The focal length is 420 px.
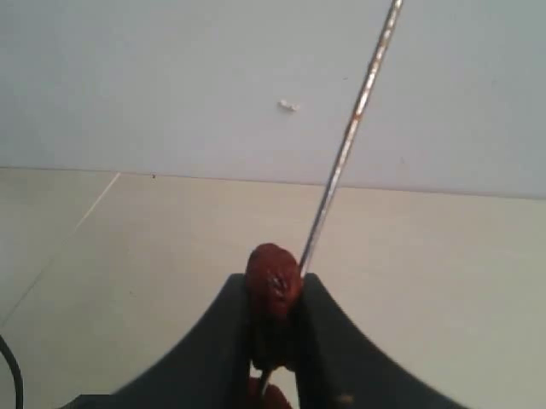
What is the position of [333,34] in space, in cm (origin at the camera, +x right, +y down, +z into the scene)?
(4.5, -11.3, 31.2)

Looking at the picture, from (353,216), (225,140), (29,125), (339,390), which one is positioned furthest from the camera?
(29,125)

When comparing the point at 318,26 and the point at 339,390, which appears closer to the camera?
the point at 339,390

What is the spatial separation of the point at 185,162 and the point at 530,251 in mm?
451

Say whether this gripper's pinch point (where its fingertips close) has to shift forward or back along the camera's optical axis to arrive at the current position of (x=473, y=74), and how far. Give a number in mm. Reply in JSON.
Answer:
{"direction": "forward", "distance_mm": 165}

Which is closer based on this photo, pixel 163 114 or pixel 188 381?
pixel 188 381

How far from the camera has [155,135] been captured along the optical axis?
1.967ft

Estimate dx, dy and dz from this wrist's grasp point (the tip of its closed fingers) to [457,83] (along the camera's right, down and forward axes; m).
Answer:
(0.129, -0.107, 0.177)

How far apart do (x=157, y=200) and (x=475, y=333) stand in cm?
49.6

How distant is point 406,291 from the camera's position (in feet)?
1.175

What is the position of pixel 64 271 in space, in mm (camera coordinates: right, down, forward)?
(-331, 134, 677)

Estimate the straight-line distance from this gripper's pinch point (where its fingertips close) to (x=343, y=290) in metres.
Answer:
0.285

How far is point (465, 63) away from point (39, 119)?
2.415 feet

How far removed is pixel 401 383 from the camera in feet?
0.221

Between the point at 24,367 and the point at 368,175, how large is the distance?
0.514 meters

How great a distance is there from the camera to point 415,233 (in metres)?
0.393

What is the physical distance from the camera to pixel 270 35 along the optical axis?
340 mm

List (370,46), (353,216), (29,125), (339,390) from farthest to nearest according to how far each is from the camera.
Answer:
(29,125) > (353,216) > (370,46) > (339,390)

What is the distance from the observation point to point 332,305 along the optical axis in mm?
97

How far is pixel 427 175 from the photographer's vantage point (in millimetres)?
394

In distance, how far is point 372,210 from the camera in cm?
43.7

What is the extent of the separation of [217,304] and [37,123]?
2.705ft

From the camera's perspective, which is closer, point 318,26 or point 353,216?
point 318,26

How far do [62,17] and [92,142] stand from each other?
316 millimetres

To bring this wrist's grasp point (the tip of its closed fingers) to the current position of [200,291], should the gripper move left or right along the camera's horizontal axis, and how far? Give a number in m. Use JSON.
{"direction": "left", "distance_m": 0.083}

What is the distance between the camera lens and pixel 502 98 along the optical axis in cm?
29.1

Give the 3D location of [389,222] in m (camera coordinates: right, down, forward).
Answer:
(0.116, 0.035, 0.415)
